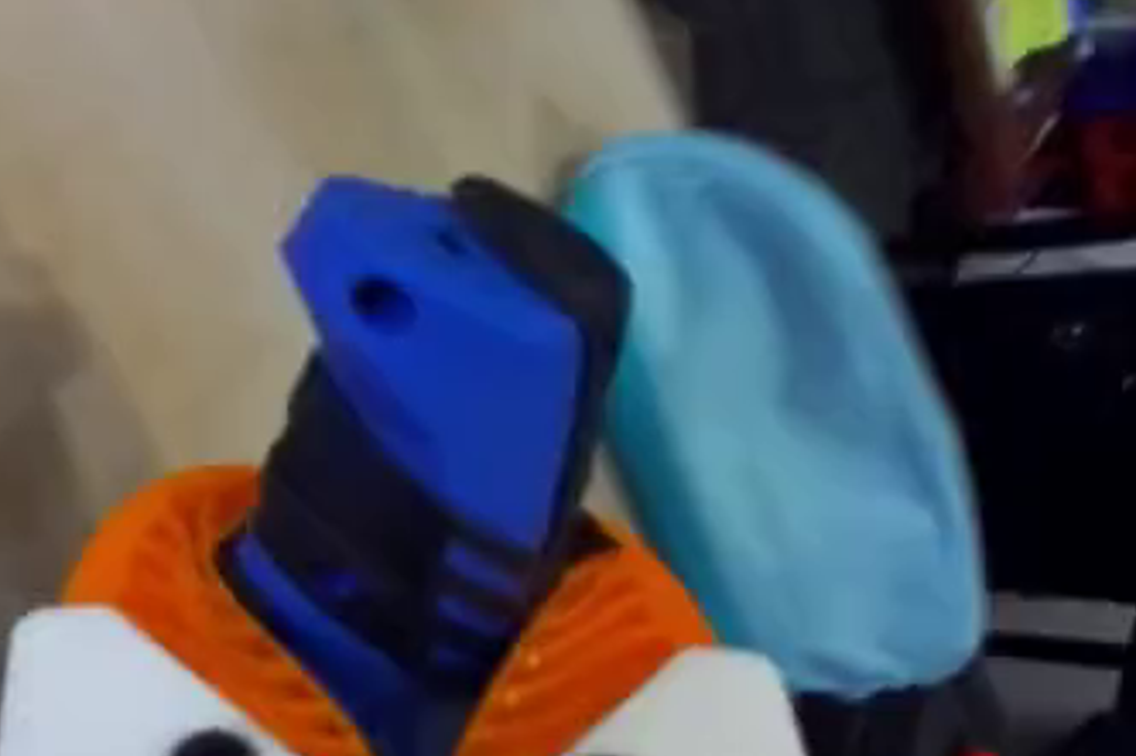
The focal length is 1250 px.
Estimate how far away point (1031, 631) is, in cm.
170.9
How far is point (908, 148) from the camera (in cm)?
311.9
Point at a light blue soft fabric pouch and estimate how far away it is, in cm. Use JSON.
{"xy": [781, 429], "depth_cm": 40.0}
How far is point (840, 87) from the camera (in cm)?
279.0
